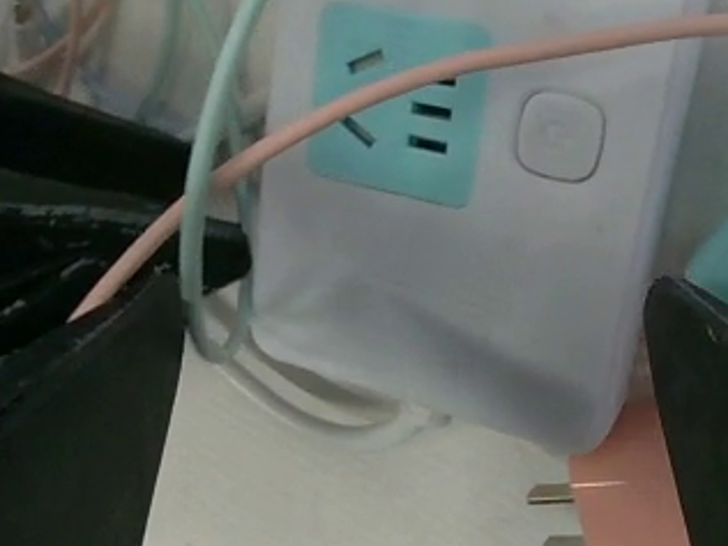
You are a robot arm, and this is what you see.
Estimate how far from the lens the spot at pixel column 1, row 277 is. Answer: Looks like 16.4 cm.
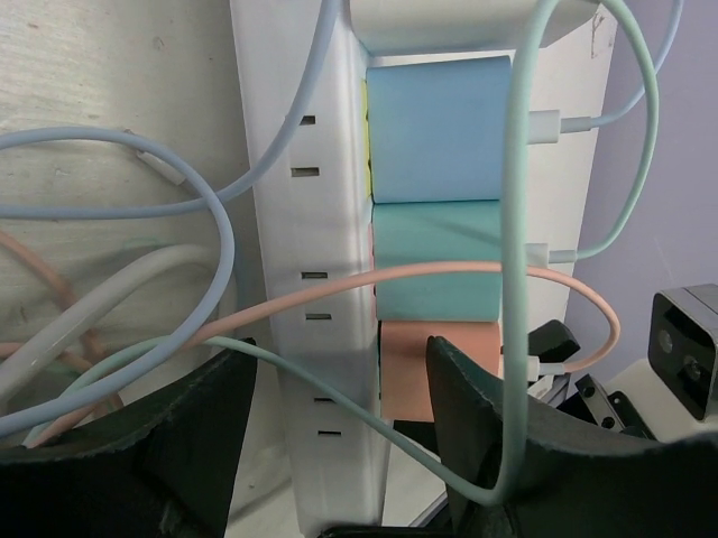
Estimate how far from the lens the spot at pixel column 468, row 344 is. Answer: Looks like 14.8 cm.
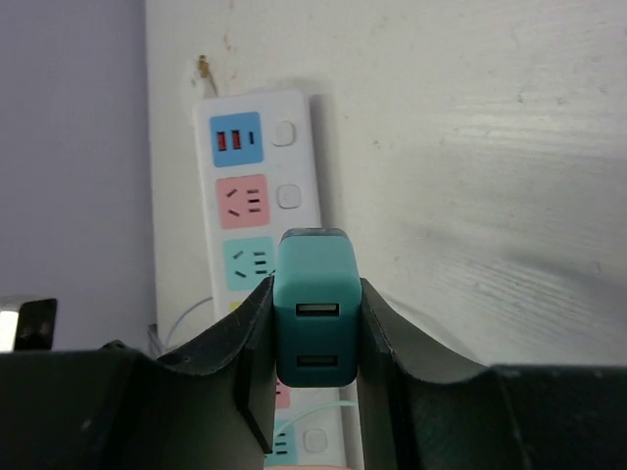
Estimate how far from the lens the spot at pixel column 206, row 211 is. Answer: Looks like 26.3 cm.
